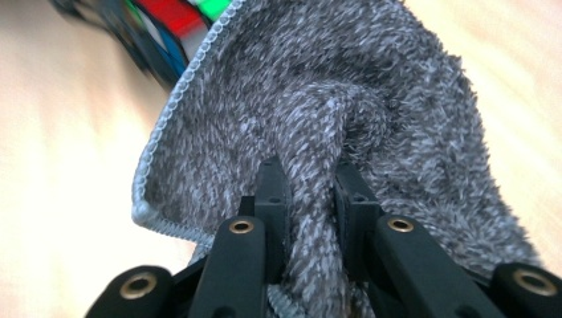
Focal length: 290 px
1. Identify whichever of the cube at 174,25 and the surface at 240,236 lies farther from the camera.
cube at 174,25
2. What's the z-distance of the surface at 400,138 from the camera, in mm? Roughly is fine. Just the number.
122
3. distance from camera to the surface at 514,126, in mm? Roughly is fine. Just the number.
175
